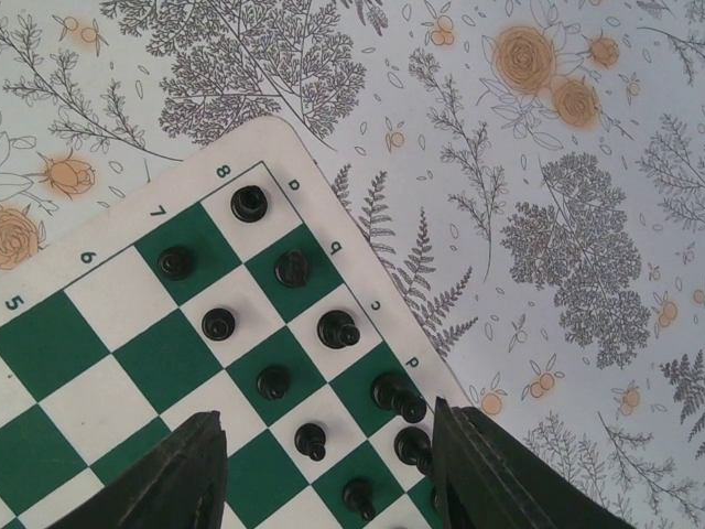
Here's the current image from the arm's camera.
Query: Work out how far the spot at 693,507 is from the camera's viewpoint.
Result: Approx. 30.3 cm.
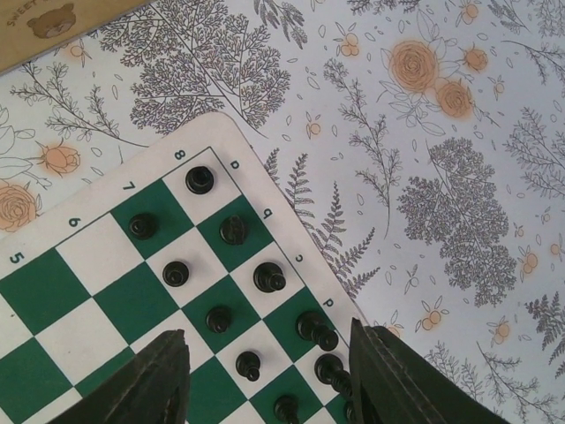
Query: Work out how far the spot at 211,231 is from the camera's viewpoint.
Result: Approx. 24.1 cm.
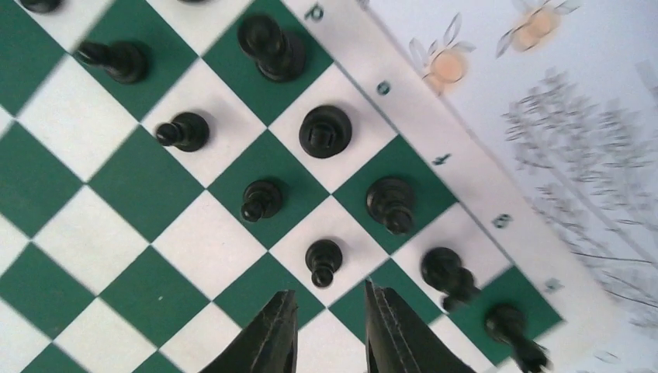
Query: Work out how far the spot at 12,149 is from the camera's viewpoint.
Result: Approx. 13.9 cm.
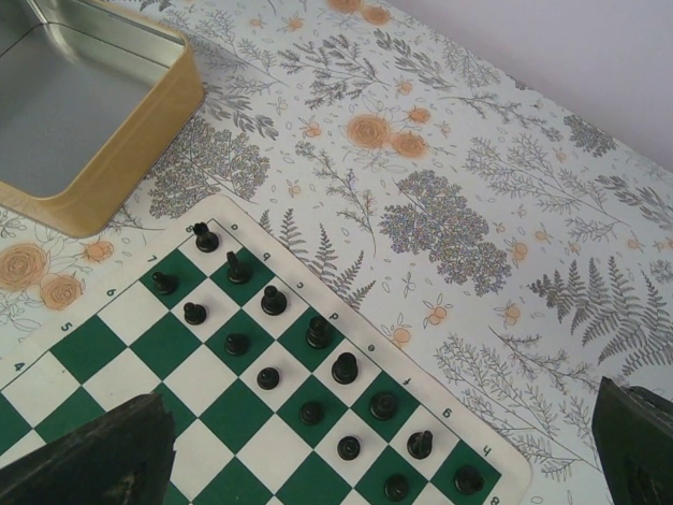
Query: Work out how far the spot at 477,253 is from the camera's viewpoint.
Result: Approx. 38.6 cm.
